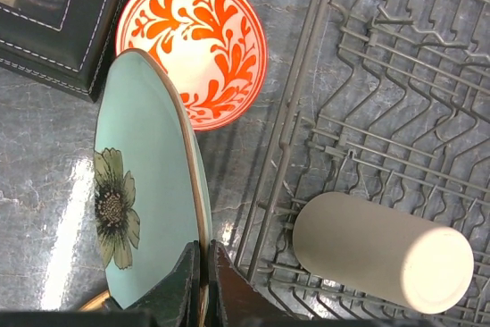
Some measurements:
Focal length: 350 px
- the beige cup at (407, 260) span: 14.4 cm
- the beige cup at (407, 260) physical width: 6.5 cm
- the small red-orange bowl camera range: 29.8 cm
